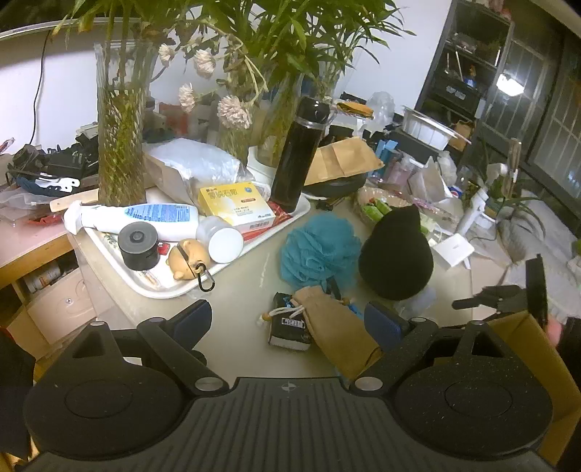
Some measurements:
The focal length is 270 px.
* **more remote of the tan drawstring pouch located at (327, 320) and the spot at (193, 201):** the spot at (193, 201)
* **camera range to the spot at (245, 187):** 505 mm
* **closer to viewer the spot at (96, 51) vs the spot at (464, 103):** the spot at (96, 51)
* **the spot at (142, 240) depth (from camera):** 324 mm
